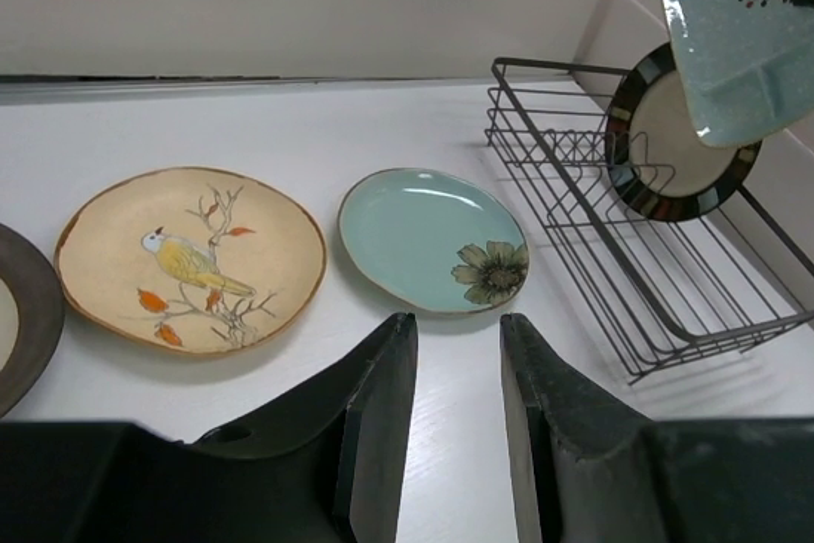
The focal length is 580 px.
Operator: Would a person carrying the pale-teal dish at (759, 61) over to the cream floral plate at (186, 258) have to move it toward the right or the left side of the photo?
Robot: Left.
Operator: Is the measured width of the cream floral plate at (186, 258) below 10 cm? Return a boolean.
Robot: False
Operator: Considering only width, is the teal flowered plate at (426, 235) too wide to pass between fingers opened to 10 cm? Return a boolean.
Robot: True
